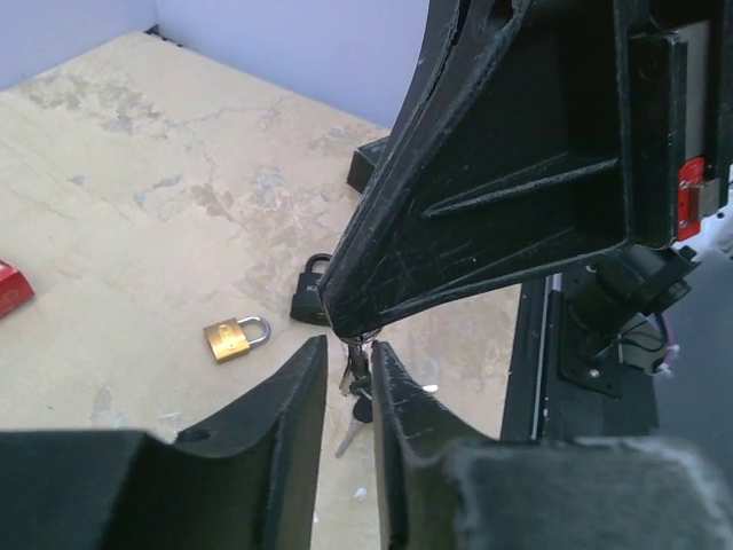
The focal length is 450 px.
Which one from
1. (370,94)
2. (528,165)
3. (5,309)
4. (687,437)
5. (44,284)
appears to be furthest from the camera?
(370,94)

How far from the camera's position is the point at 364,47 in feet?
2.261

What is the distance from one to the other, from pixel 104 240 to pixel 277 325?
20.3 centimetres

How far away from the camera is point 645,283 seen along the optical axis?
0.425m

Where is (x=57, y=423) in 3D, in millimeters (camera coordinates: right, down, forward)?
(-244, 112, 341)

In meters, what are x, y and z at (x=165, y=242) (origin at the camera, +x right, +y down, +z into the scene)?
(-0.222, -0.038, 0.473)

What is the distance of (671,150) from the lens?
0.100 metres

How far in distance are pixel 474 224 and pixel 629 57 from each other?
50 mm

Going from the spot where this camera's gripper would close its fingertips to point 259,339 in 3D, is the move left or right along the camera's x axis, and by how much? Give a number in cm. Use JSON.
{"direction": "left", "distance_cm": 10.0}

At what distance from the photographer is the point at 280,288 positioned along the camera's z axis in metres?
0.470

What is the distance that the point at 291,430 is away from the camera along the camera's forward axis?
81mm

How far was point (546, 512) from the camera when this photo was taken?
0.031 m

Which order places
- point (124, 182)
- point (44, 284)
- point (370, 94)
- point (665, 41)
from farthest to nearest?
point (370, 94) → point (124, 182) → point (44, 284) → point (665, 41)

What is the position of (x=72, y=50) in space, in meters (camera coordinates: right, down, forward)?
(-0.434, -0.328, 0.636)

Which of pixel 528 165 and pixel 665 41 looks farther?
pixel 528 165

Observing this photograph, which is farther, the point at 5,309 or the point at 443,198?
the point at 5,309

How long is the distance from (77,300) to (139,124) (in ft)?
0.939

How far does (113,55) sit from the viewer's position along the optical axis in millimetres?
670

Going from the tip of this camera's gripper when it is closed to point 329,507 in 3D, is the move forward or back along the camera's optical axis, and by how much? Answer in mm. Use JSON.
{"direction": "forward", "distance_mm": 197}

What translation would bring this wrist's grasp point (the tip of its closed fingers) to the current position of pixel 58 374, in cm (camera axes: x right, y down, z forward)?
(-25.2, 5.4, 21.6)

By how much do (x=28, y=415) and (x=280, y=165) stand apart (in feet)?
1.274

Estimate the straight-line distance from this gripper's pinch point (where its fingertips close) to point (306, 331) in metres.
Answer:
0.304

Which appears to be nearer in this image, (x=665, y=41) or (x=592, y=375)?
(x=665, y=41)

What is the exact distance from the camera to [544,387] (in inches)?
18.34

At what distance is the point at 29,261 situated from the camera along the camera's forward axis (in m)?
0.422

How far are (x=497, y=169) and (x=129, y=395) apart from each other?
0.367 m
